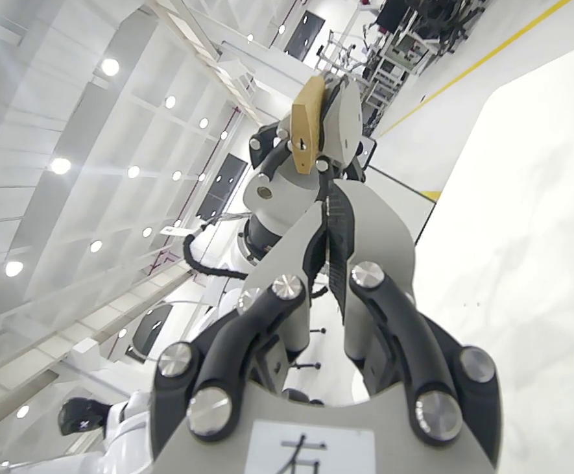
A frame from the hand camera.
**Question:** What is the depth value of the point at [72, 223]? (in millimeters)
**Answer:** roughly 4855 millimeters

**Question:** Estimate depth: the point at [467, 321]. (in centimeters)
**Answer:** roughly 34.7 centimeters

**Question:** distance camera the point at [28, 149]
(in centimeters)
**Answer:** roughly 374.7 centimeters

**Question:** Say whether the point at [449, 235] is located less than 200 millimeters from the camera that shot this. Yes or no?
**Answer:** no

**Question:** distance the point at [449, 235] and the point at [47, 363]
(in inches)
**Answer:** roughly 228.1 inches

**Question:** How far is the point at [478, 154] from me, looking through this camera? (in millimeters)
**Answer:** roughly 464 millimeters

